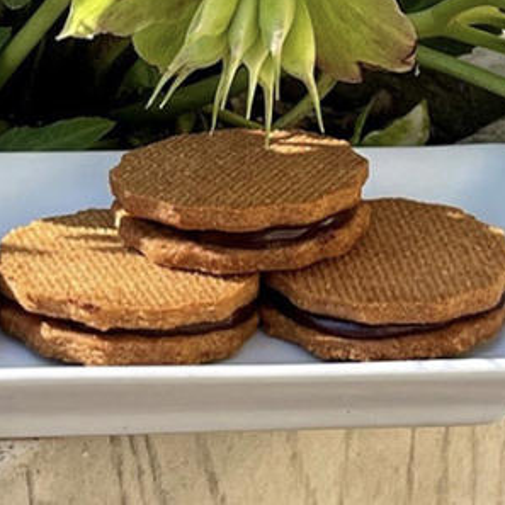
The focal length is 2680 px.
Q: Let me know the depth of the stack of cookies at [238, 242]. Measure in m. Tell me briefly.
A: About 0.620 meters from the camera.
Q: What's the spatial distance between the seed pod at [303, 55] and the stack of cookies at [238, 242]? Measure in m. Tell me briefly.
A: Somewhere around 0.046 meters.
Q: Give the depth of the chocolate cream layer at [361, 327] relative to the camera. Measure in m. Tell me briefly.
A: It's about 0.610 meters away.
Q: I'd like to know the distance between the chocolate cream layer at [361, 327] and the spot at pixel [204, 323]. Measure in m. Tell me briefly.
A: 0.036 meters or so.
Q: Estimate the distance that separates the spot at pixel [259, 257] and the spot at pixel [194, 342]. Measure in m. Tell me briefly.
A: About 0.027 meters, straight-line.
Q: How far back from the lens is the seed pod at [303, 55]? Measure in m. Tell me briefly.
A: Looks like 0.610 meters.
